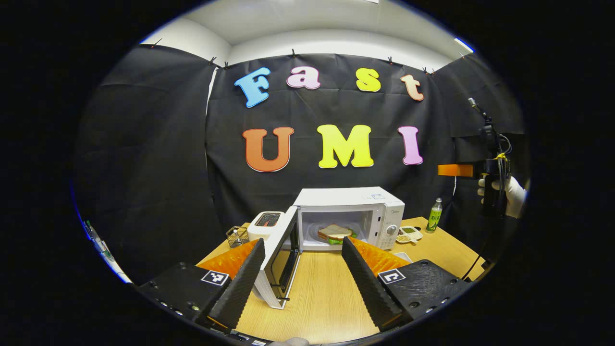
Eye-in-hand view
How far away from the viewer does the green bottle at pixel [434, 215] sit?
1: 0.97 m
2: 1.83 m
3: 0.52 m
3
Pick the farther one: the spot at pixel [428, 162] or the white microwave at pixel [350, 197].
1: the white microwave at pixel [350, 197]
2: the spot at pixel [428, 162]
2
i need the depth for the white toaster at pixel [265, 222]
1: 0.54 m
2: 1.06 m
1
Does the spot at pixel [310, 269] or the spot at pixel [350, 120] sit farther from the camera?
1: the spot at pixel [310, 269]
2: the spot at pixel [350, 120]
2
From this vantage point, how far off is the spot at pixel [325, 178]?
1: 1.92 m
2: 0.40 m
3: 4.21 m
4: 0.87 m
4
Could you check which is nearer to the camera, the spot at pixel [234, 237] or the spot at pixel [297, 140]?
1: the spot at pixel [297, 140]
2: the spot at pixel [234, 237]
2
